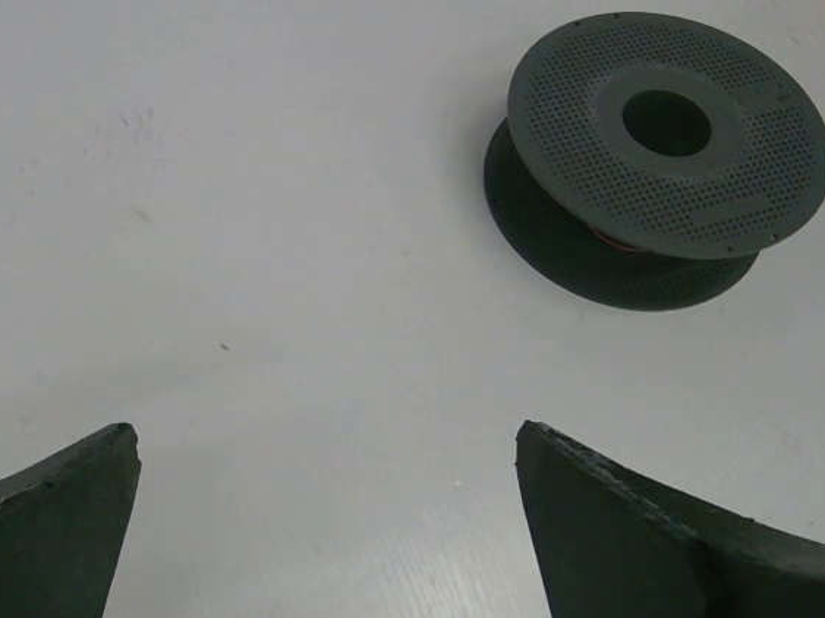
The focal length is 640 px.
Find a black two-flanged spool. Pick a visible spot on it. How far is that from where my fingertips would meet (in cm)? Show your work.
Where the fingertips would meet: pixel (332, 437), depth ~ 14.9 cm
Black two-flanged spool: pixel (660, 161), depth ~ 37.3 cm
Ahead = object depth - fingertip depth = 37.3 - 14.9 = 22.4 cm
Right of the fingertips ~ 19.1 cm
Down from the fingertips ~ -13.5 cm
Total distance = sqrt(ahead**2 + right**2 + down**2) = sqrt(22.4**2 + 19.1**2 + (-13.5)**2) = 32.4 cm
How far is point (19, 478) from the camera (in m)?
0.10
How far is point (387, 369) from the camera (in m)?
0.39
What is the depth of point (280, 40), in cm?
49.9
